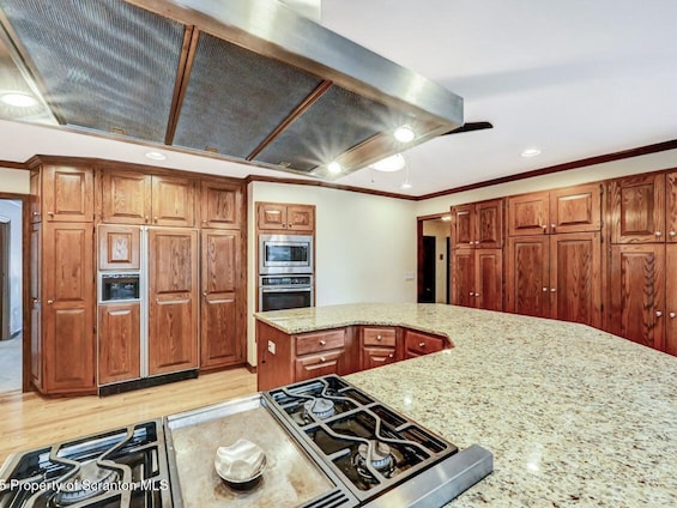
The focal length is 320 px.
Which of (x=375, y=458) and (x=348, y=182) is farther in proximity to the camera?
(x=348, y=182)

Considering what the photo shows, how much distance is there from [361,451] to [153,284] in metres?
3.24

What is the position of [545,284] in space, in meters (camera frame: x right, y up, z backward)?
(2.14, -0.32, -3.25)

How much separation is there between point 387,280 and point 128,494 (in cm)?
413

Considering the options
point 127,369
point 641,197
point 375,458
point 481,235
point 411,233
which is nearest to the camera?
point 375,458

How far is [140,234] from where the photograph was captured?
10.8 feet

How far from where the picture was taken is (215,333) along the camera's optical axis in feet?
11.9

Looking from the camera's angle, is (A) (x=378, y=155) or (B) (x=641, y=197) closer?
(A) (x=378, y=155)

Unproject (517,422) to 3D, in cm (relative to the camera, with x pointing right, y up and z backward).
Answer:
(49, -46, -86)

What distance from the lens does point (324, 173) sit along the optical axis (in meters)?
1.49

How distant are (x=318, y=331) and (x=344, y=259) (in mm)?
2013

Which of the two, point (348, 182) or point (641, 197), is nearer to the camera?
point (641, 197)

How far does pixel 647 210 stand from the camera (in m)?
2.62

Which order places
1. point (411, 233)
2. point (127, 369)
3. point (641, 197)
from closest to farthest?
1. point (641, 197)
2. point (127, 369)
3. point (411, 233)

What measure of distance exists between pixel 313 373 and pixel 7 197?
3483 millimetres

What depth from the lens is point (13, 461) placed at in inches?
27.7

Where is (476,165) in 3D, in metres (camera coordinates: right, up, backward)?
(1.41, 0.90, -3.22)

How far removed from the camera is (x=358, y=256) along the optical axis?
169 inches

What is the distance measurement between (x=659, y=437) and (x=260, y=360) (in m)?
2.35

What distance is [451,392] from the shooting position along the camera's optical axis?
1065 millimetres

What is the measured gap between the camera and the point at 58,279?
9.97 ft

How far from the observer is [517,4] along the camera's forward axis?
1.17 m

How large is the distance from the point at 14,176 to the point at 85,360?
1932 millimetres
